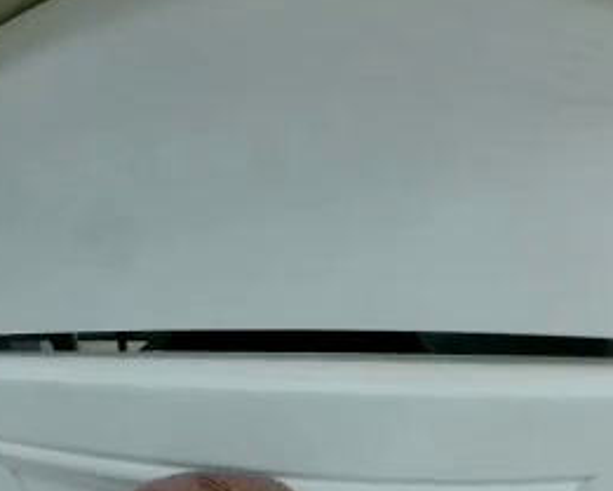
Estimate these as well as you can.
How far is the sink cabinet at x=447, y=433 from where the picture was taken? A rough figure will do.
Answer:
around 8 centimeters
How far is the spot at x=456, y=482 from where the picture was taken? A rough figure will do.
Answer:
around 8 centimeters
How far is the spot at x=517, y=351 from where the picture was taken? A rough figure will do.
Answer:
around 8 centimeters
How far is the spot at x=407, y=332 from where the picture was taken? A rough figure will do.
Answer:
around 8 centimeters
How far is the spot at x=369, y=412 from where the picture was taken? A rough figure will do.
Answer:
around 8 centimeters
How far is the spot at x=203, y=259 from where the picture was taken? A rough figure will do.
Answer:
around 8 centimeters
